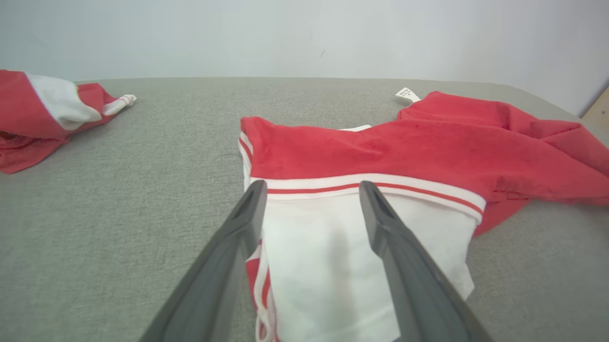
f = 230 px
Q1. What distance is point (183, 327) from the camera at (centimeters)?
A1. 5.3

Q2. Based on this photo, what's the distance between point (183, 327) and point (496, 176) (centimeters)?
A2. 21.8

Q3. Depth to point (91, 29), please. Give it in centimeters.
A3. 42.5

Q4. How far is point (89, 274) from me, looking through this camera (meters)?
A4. 0.131

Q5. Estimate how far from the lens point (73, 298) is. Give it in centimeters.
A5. 12.2

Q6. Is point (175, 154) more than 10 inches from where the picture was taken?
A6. nope

